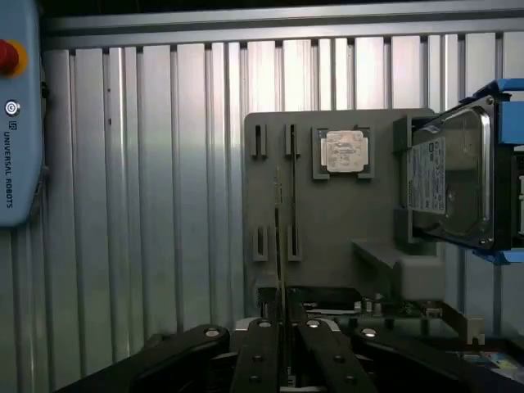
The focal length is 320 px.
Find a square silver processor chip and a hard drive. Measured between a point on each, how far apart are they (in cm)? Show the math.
Square silver processor chip: pixel (345, 155), depth ≈ 33.6 cm
Hard drive: pixel (461, 200), depth ≈ 22.9 cm
Difference across the image ≈ 7.3 cm
Depth difference = 33.6 − 22.9 = 10.7 cm
Total distance = √(difference across the image² + depth difference²) = √(7.3² + 10.7²) = 13.0 cm
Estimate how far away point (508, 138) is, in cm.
19.5
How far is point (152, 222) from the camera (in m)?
0.37
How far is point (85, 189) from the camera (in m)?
0.37
